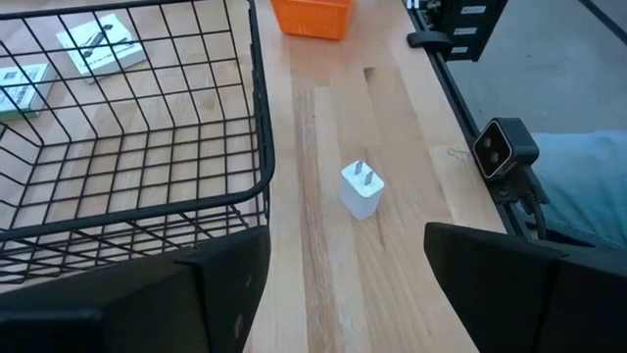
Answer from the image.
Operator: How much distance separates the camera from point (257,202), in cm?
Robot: approx. 29.3 cm
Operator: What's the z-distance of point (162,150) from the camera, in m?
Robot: approx. 0.339 m
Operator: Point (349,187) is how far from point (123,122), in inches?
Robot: approx. 10.8 in
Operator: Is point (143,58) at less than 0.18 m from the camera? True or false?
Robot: false
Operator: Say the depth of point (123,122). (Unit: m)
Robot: approx. 0.362 m
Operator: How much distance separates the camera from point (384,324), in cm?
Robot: approx. 24.0 cm
